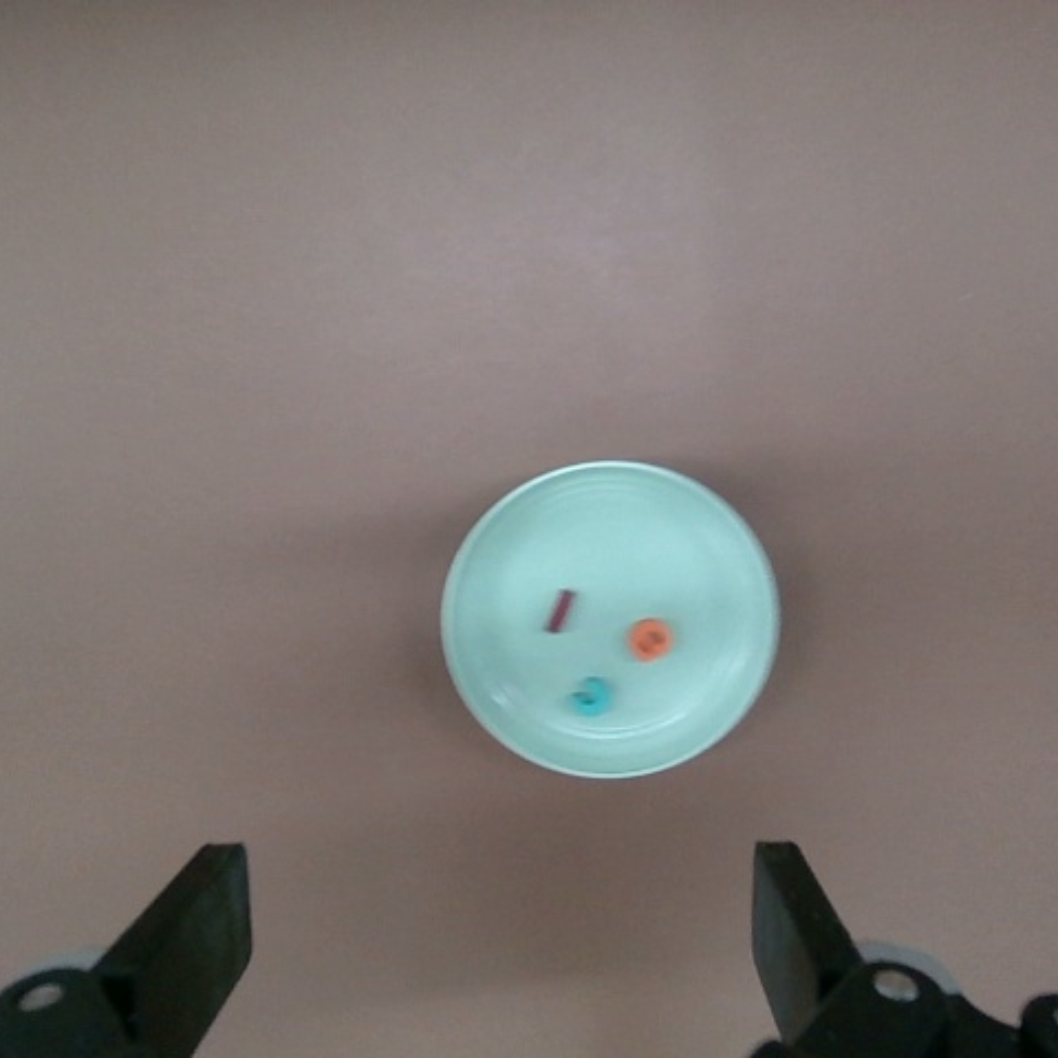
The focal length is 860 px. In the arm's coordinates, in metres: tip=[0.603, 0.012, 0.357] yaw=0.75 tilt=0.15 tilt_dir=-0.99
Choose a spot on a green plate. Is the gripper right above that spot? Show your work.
Green plate: pixel (631, 538)
Where the gripper would land: (554, 502)
Offset right in the image ≈ 0.045 m
Offset up in the image ≈ -0.023 m
Image right, in the arm's axes = (cos(yaw), sin(yaw)) = (cos(0.75), sin(0.75)) = (0.732, 0.682)
Image up, in the arm's axes = (-sin(yaw), cos(yaw)) = (-0.682, 0.732)
Move = offset right · image right + offset up · image up = 0.045 · (0.732, 0.682) + (-0.023) · (-0.682, 0.732) = (0.049, 0.014) m
New position = tip + move = (0.603, 0.012) + (0.049, 0.014) = (0.652, 0.026) m
Length of the move = √(0.049² + 0.014²) = 0.051 m
Lined up (within 0.02 m)? 0.051 ≥ 0.02, so no
